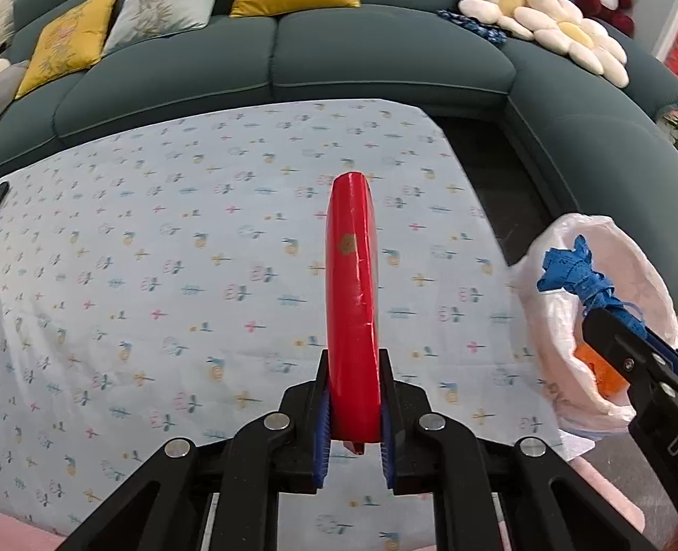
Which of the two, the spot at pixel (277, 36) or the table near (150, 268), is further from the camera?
the spot at pixel (277, 36)

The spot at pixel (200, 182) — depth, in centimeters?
36 centimeters

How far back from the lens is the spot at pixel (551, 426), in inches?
9 inches

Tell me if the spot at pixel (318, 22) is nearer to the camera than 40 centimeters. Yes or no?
no

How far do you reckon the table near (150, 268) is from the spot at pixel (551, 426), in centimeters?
42 centimeters

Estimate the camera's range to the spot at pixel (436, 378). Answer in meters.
0.25 meters

